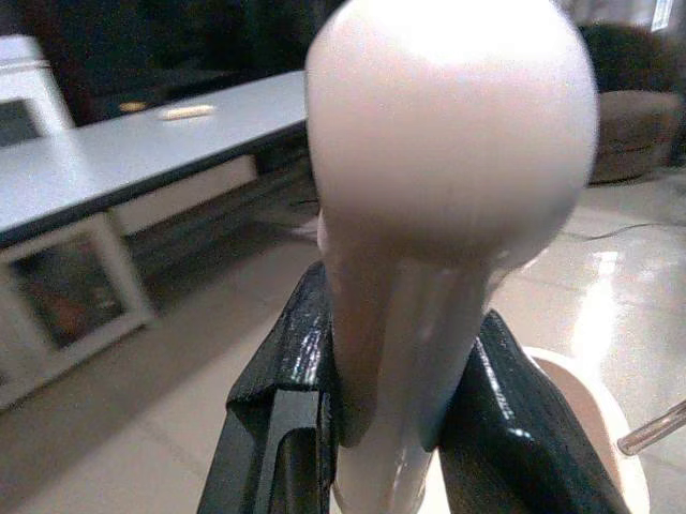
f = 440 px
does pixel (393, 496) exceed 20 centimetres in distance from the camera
no

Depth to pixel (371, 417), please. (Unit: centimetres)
6.8 centimetres

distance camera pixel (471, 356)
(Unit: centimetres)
6.5 centimetres

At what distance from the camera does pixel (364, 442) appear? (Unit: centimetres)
7.4 centimetres

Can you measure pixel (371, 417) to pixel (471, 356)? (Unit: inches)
0.7 inches

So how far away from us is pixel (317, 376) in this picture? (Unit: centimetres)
6.1 centimetres

